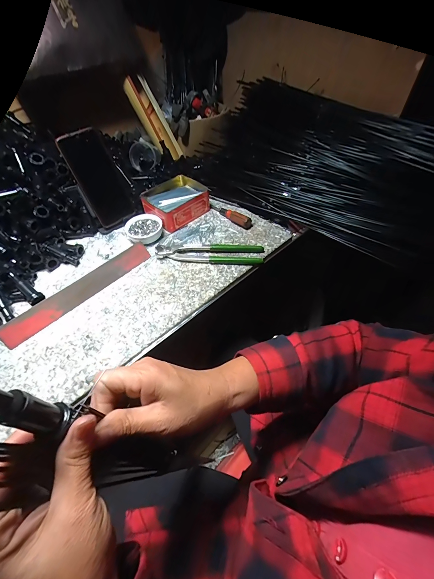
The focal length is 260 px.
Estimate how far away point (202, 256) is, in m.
0.482
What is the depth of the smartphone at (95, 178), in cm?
51.4
